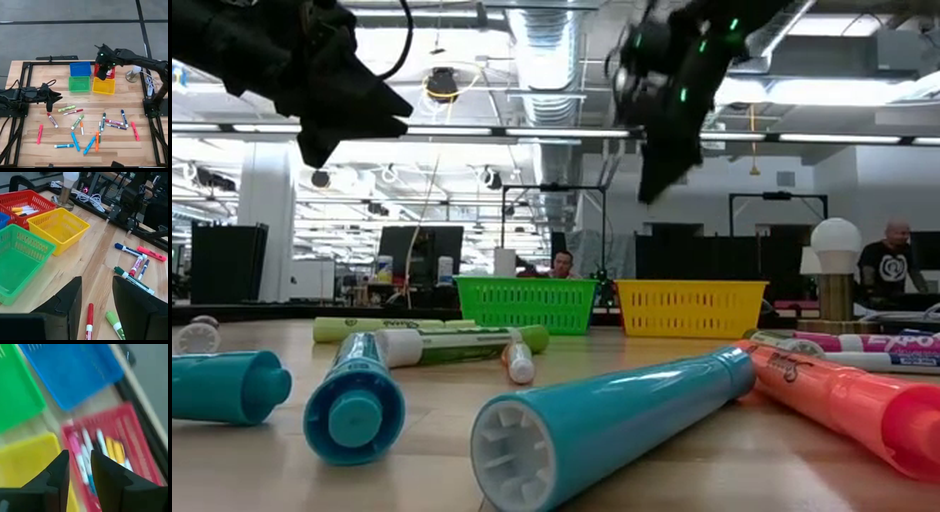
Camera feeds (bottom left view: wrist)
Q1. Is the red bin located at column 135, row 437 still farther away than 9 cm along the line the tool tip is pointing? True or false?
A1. true

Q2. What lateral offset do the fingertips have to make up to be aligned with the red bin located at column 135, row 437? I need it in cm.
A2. right: 10.9 cm

